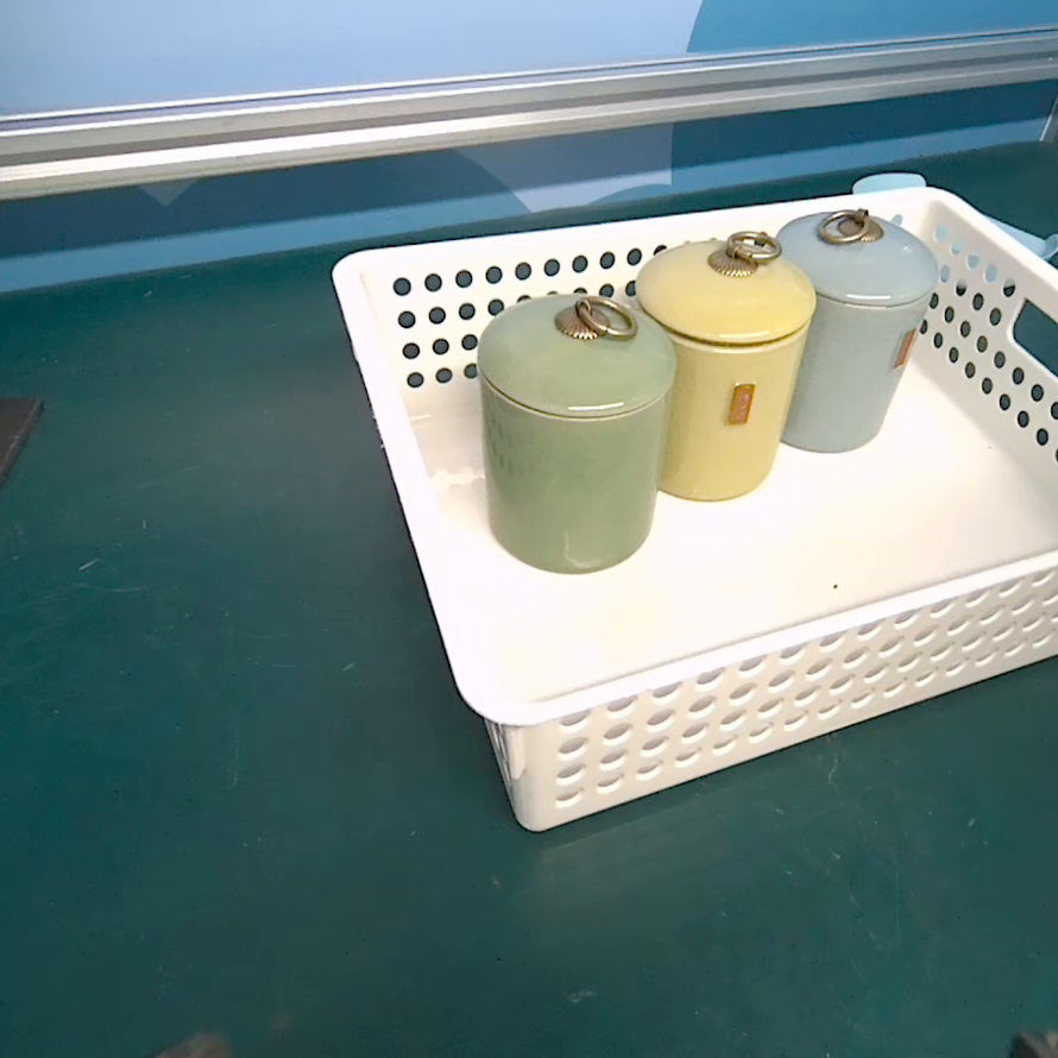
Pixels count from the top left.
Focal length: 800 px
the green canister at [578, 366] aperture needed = 0.072 metres
